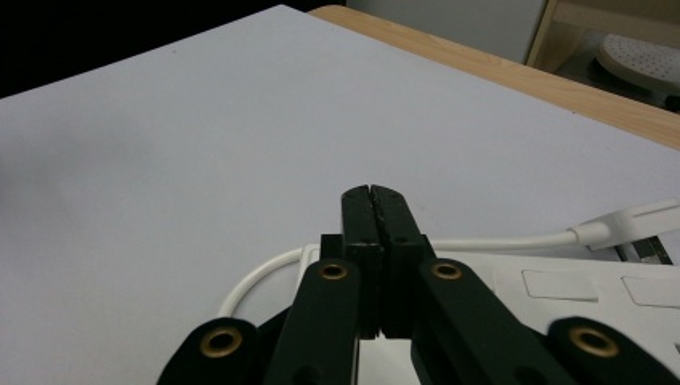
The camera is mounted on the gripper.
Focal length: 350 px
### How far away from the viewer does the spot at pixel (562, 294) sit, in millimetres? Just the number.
154

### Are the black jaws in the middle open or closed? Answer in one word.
Closed

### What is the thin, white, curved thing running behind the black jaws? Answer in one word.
Cable

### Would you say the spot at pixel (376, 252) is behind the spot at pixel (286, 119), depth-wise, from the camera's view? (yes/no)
no

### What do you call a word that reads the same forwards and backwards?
A palindrome

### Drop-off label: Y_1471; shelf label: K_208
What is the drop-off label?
The drop-off label is Y_1471.

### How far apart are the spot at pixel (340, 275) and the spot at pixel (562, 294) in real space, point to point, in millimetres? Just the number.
132

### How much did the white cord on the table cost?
Can't tell from the photo.

